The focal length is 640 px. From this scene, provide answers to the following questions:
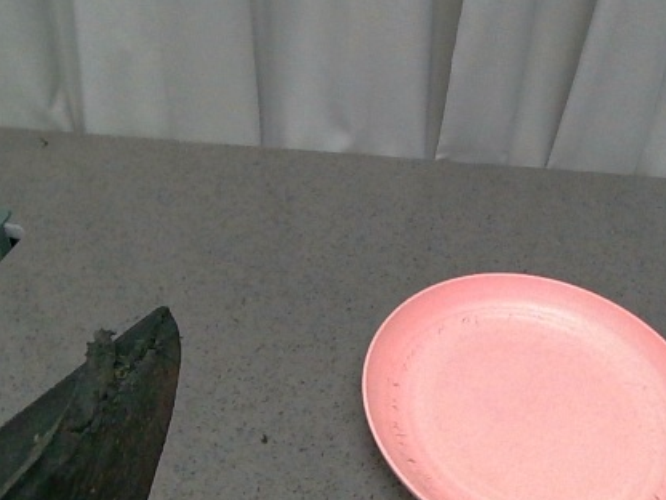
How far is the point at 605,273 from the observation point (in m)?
0.556

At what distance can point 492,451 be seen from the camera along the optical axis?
1.315 feet

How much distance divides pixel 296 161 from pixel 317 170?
0.107 ft

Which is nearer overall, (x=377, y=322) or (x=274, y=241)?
(x=377, y=322)

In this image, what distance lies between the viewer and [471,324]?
48.4 cm

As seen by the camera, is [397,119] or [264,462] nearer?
[264,462]

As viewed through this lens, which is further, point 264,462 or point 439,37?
point 439,37

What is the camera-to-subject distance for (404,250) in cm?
57.7

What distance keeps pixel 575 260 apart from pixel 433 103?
23.4cm

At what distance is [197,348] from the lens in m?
0.480

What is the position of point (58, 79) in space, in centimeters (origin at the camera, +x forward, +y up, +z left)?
(73.7, 19.4, 31.1)

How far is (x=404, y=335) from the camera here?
0.463 metres

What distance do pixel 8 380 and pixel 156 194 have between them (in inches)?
9.64

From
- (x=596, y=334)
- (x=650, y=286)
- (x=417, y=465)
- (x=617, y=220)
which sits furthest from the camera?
(x=617, y=220)

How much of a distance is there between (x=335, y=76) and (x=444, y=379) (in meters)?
0.366

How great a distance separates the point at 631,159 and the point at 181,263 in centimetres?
49.2

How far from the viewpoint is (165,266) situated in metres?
0.558

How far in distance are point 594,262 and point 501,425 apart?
22.5 centimetres

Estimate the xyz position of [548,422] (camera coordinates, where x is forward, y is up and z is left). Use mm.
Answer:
(418, -113, -142)

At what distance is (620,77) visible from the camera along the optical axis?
62.2 cm

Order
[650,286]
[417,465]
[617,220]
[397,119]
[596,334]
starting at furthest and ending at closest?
[397,119], [617,220], [650,286], [596,334], [417,465]

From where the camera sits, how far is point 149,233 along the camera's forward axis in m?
0.599

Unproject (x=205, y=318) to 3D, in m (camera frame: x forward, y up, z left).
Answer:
(0.507, -0.052, 0.098)
